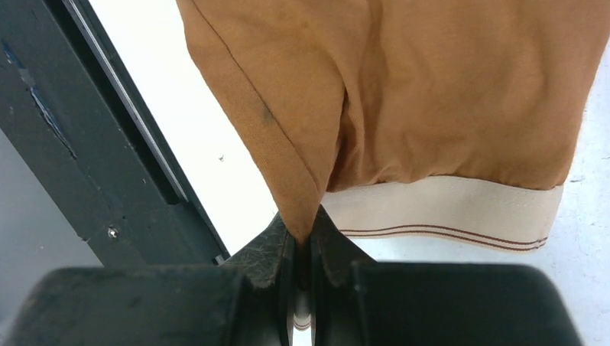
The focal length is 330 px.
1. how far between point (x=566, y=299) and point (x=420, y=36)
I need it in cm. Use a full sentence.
From point (x=566, y=299) to point (x=420, y=36) it is 16.4 cm.
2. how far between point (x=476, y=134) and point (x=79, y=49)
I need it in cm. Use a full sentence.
From point (x=476, y=134) to point (x=79, y=49) it is 25.4 cm.
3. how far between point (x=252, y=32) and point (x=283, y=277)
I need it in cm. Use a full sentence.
From point (x=252, y=32) to point (x=283, y=277) it is 9.3 cm.
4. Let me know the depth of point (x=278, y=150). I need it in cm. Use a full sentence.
The distance between the camera and point (x=278, y=150) comes out to 11.7 cm.
